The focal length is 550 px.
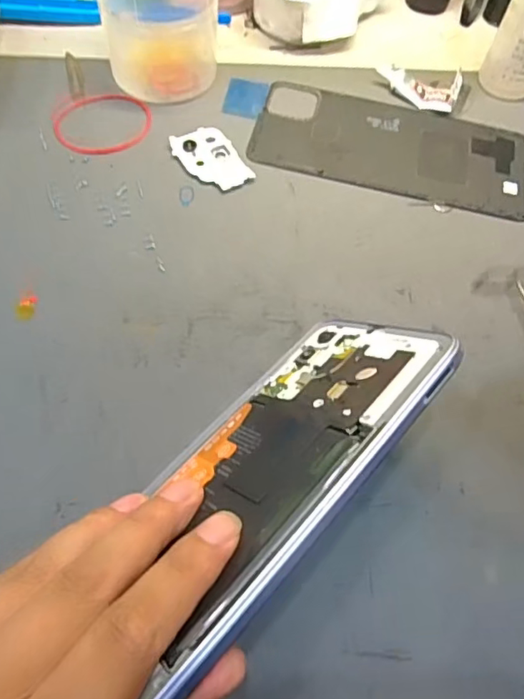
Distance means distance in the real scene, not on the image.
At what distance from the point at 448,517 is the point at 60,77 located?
316 mm

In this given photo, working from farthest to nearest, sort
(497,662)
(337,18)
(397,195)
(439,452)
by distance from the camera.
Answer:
1. (337,18)
2. (397,195)
3. (439,452)
4. (497,662)

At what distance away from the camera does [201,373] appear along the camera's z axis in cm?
23.9

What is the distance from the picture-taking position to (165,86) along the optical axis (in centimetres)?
32.2

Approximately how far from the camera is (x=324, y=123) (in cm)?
32.1

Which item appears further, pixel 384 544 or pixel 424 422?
pixel 424 422

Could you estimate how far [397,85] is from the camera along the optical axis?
0.337m

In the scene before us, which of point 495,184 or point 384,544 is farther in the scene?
point 495,184

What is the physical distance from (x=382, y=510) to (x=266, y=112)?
0.231 metres

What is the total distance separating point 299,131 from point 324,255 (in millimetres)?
88

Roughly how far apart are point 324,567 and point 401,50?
0.336 metres

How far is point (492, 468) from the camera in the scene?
9.02 inches

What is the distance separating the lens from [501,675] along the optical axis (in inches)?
7.64

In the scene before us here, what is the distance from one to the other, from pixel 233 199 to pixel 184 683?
0.717ft

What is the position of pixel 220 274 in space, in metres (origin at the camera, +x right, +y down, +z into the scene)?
(-0.020, -0.036, 0.265)

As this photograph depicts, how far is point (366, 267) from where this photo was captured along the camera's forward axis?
0.275 m

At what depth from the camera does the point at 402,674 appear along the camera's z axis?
0.192 metres

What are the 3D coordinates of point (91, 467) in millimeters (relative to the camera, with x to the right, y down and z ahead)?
(-67, 46, 217)

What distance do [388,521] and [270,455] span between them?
59 mm

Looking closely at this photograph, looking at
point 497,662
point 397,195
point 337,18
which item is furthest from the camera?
point 337,18

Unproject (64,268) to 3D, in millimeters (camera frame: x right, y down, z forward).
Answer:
(-92, -38, 259)

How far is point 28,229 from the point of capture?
0.880ft

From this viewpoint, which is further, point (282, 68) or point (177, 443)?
point (282, 68)
